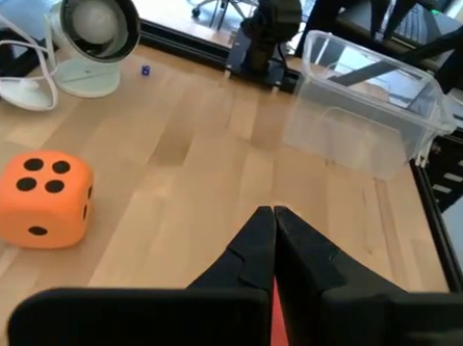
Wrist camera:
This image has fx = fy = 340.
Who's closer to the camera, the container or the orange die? orange die
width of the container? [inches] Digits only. 9.0
